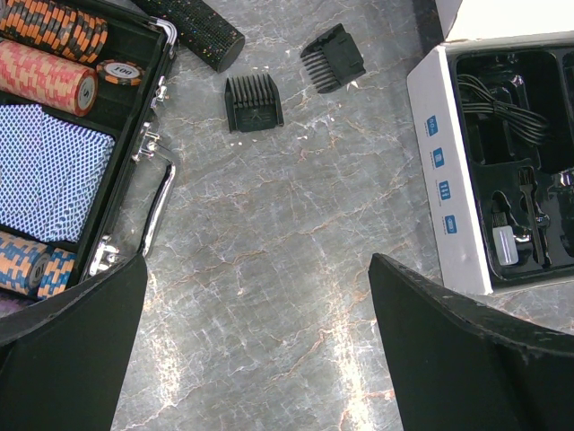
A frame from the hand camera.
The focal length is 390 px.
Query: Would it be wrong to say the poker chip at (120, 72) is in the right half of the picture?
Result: yes
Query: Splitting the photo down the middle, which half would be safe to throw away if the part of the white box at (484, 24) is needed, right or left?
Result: left
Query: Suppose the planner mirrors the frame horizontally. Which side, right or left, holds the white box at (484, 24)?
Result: left
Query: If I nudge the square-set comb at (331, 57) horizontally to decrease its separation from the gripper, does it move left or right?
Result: left
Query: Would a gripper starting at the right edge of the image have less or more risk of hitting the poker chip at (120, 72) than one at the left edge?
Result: less
